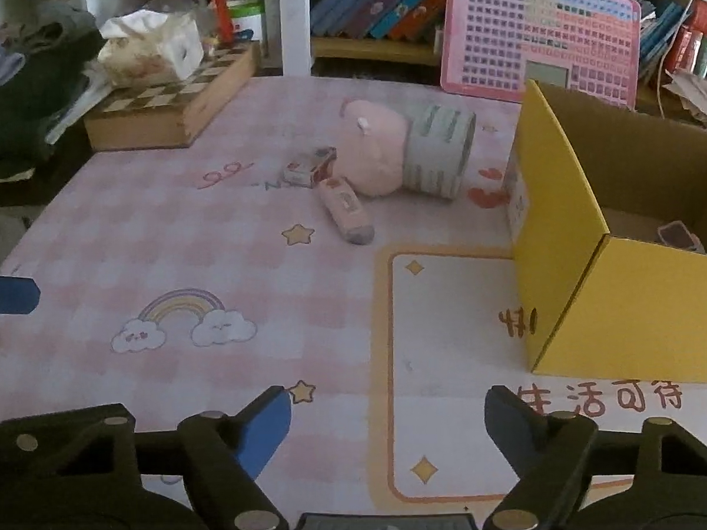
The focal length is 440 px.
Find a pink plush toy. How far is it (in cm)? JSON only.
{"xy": [371, 137], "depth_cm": 34.0}
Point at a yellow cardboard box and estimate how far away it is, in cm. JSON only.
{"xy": [613, 302], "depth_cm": 21.5}
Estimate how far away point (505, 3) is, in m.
0.530
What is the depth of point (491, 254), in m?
0.352
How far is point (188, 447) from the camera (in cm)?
7.8
